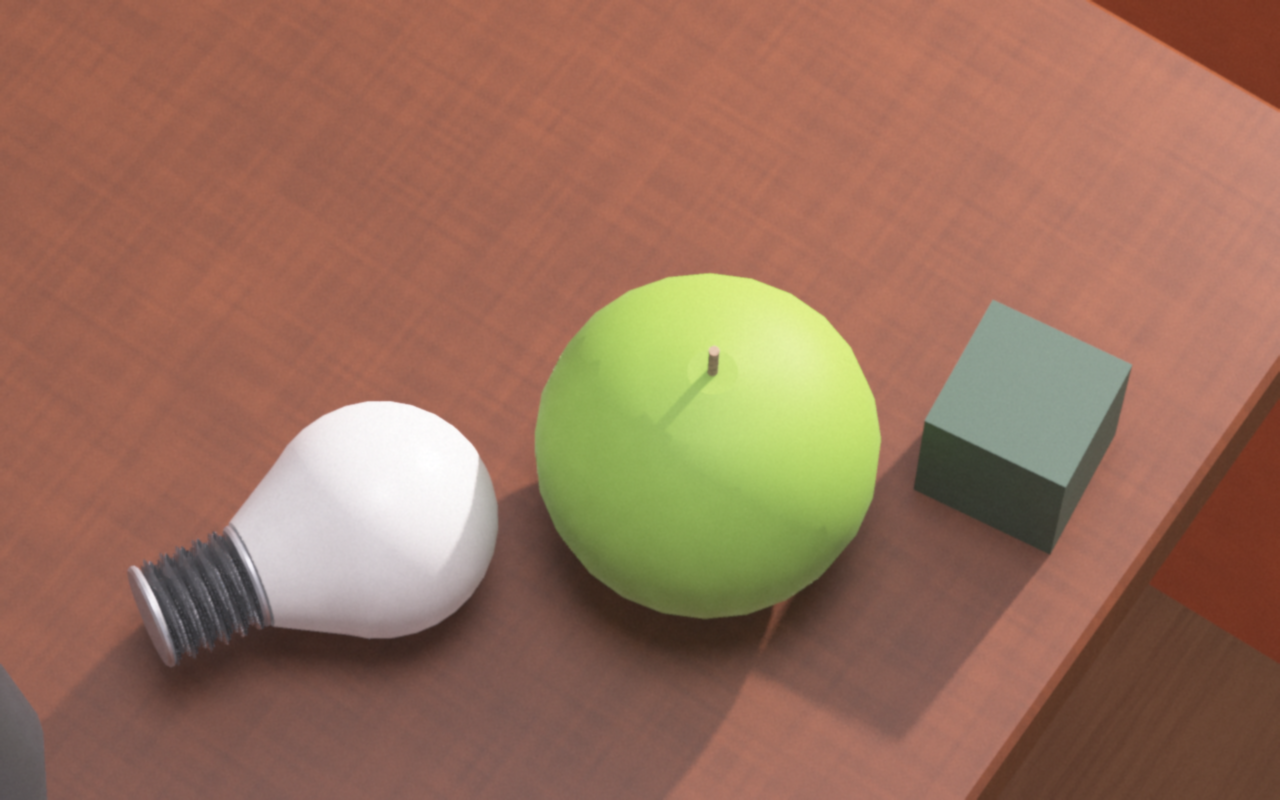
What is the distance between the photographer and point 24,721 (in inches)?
36.52

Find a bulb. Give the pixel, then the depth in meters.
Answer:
(335, 538), 1.069 meters

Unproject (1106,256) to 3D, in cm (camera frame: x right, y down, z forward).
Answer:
(11.5, -3.5, 116.2)

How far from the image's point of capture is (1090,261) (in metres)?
1.161

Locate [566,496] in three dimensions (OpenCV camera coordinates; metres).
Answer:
(-0.017, 0.022, 1.074)

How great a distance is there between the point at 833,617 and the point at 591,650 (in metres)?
0.058

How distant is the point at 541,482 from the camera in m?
1.087

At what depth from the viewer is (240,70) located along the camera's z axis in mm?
1182

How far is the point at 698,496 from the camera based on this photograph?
41.62 inches

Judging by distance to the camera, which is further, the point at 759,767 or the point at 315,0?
the point at 315,0

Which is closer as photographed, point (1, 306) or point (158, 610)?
point (158, 610)

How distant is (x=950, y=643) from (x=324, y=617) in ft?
0.491

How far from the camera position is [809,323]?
1.080m

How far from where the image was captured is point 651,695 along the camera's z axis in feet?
3.627

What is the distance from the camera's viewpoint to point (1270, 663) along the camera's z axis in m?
1.995

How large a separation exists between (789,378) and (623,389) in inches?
1.48

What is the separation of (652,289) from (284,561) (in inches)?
4.13
